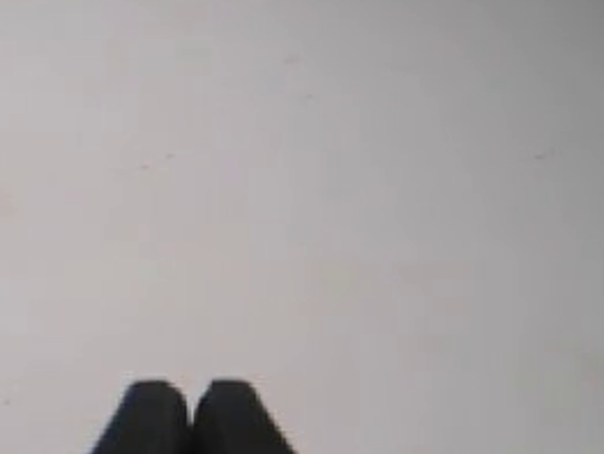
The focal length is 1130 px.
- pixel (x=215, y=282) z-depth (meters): 0.447
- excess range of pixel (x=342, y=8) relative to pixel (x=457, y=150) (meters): 0.128
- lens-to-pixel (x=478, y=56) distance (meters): 0.609
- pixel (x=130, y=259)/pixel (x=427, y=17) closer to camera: pixel (x=130, y=259)
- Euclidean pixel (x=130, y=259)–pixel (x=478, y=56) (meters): 0.243
